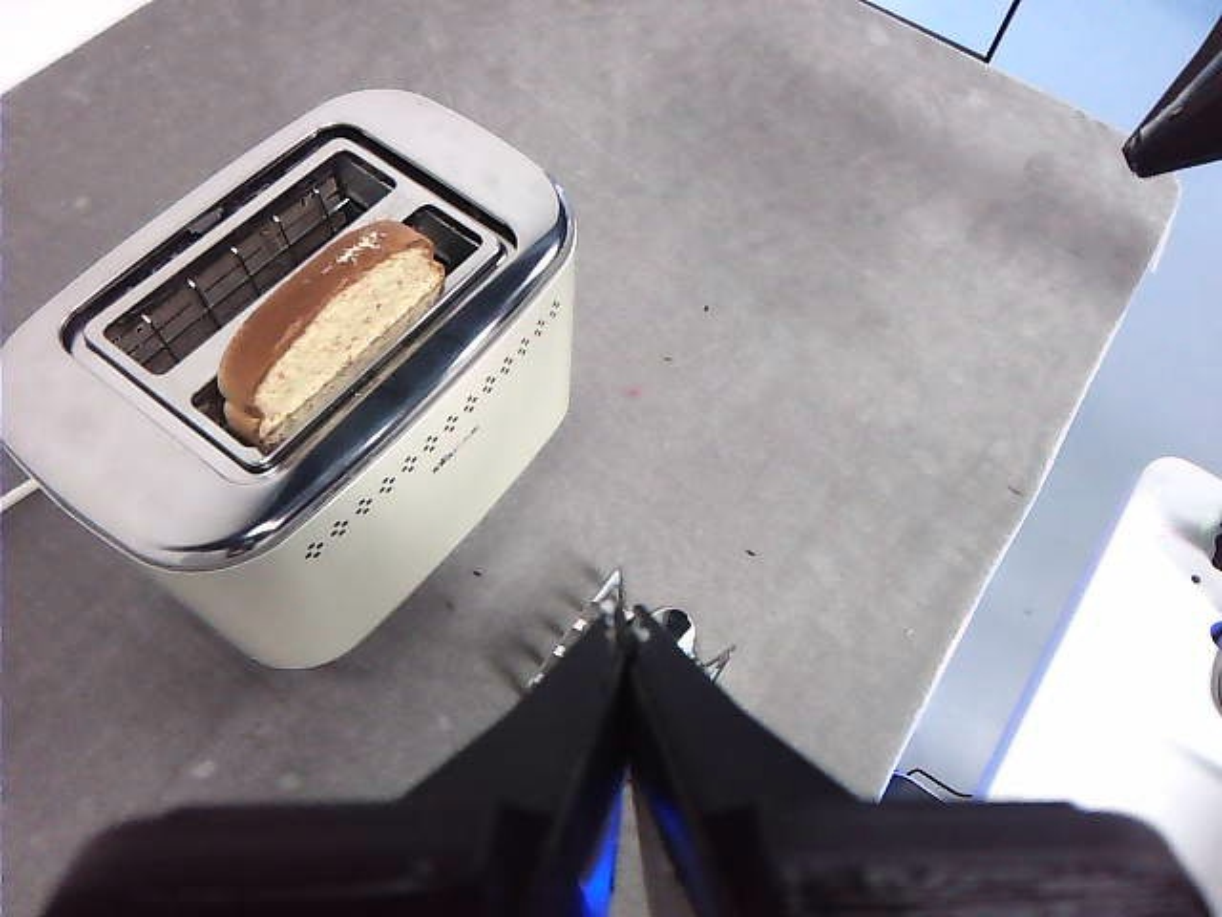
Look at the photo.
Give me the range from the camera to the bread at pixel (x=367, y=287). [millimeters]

336

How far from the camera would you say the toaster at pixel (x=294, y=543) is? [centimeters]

34.7

